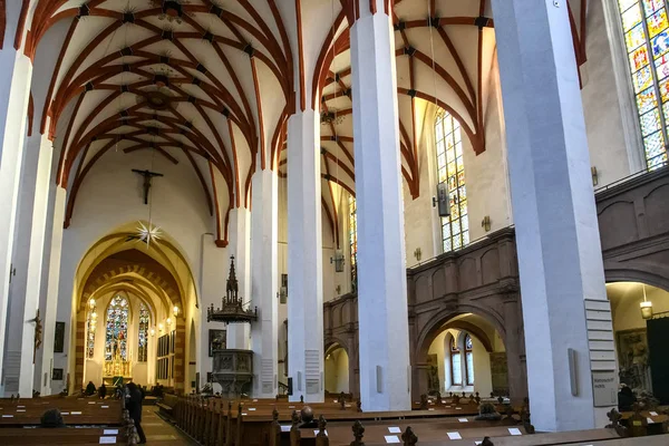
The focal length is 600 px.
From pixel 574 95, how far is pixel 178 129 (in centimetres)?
2219

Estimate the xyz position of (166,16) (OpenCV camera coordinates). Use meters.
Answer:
(-5.31, -6.54, 19.02)

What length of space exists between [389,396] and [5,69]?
1035cm

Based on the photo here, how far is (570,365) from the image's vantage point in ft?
19.4

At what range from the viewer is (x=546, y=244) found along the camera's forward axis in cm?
625

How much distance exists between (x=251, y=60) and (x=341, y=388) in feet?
51.0

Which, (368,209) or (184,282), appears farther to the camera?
(184,282)

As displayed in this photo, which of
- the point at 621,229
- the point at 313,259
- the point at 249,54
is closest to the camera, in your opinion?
the point at 621,229

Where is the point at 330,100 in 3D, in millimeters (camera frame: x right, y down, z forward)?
(-146, -4568, 22500)

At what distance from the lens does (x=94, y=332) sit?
4609 centimetres

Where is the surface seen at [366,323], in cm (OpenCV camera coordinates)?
(56, 177, 1057)

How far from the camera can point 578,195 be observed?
623 cm

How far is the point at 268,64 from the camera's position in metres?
18.3

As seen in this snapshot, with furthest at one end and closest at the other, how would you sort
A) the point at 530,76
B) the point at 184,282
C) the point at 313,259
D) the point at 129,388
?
the point at 184,282 > the point at 313,259 > the point at 129,388 > the point at 530,76

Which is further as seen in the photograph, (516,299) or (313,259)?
(313,259)

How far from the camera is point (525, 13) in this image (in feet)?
22.4

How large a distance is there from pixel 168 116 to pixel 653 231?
20.9 m

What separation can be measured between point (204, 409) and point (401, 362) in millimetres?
4406

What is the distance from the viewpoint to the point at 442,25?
17.3m

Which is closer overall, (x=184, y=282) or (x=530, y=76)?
(x=530, y=76)

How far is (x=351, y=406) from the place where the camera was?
11578 millimetres

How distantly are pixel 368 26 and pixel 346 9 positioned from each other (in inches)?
49.9

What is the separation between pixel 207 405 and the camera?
1205 centimetres
